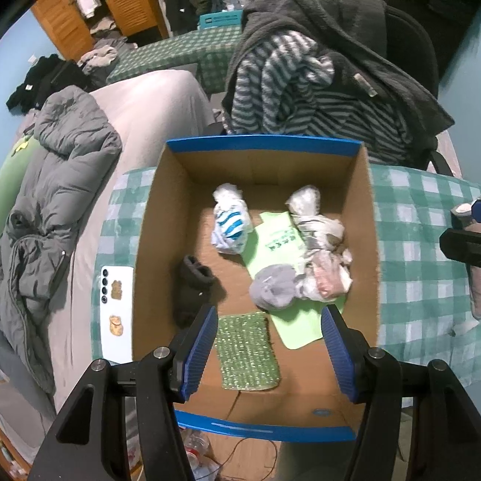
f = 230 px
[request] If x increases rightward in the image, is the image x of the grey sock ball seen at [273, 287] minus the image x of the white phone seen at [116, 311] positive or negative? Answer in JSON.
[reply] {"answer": "positive"}
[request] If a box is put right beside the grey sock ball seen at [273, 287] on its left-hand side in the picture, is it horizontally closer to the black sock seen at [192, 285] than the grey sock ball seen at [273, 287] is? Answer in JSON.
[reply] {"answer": "yes"}
